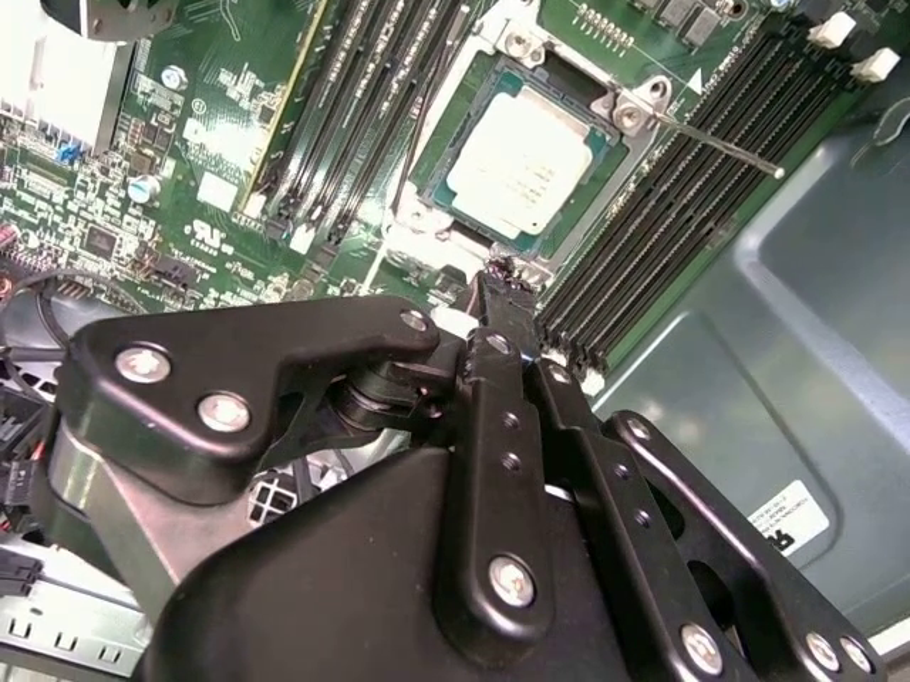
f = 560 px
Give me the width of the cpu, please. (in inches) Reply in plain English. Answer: A grasp on the cpu requires a jaw opening of about 1.7 inches.
